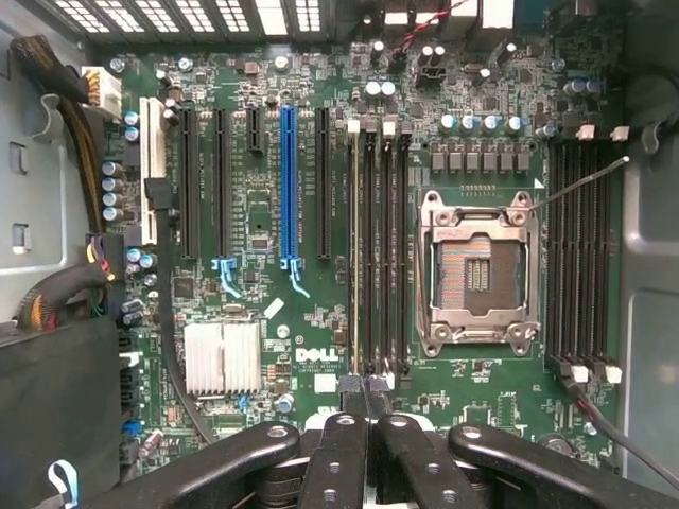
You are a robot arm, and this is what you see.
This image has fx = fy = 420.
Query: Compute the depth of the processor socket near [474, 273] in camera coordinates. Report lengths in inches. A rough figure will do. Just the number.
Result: 10
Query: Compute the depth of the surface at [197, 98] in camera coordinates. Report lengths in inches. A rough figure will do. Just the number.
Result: 10
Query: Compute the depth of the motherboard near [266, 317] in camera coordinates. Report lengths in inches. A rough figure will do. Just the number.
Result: 10
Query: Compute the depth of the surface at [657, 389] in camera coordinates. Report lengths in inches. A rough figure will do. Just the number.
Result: 9
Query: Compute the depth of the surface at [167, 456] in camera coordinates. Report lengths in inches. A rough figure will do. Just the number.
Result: 11
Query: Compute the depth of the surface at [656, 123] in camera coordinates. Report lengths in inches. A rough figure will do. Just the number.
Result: 9
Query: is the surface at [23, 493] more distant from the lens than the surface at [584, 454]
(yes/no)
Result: no
